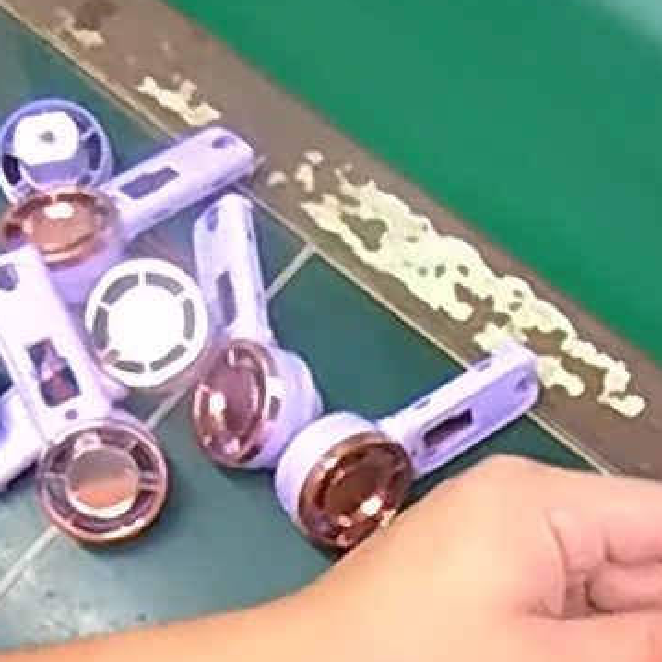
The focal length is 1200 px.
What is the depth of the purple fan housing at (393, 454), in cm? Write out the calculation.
Endpoints: (296, 528), (526, 347)
Real size ≈ 9.4 cm
Size in pixels = √((526 − 296)² + (528 − 347)²) = 293 px
Distance from the camera = focal length × real size ÷ size in pixels = 1200 × 9.4 ÷ 293 = 38.5 cm
